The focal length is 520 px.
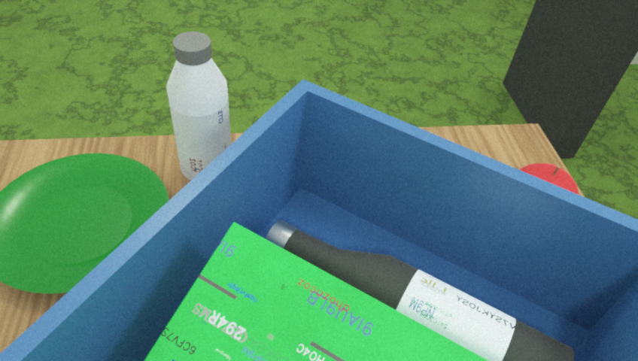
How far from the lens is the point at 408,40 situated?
2160mm

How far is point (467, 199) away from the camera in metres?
0.401

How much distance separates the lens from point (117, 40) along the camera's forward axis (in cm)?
199.9

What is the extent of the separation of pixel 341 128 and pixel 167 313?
0.642ft

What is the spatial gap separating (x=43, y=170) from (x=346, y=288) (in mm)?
335

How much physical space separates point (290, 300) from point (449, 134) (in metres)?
0.344

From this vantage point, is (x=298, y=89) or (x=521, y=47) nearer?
(x=298, y=89)

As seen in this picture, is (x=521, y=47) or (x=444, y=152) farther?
(x=521, y=47)

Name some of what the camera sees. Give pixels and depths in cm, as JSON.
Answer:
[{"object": "bottle", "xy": [198, 104], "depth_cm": 43.2}, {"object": "plate", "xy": [72, 218], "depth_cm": 45.7}]

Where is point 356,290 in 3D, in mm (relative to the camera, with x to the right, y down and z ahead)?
(22, 64, 299)

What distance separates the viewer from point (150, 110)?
1731mm

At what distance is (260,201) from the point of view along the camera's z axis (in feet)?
1.413

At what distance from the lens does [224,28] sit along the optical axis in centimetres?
211.9

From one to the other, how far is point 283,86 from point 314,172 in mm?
1447

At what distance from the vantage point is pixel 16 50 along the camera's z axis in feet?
6.265

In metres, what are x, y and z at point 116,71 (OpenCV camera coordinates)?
(-0.735, -0.397, 1.867)

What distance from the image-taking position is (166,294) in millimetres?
355
